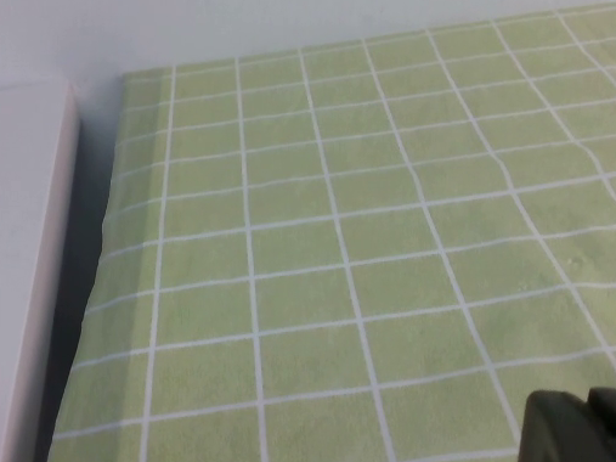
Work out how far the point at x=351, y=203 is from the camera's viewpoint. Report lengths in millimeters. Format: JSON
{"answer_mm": 427}
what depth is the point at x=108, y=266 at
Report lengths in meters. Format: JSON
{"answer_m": 0.403}
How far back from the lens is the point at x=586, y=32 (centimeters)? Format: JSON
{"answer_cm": 57.0}
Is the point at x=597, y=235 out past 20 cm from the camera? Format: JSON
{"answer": true}
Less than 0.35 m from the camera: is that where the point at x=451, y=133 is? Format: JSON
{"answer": false}
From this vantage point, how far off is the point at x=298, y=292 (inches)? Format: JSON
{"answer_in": 14.6}
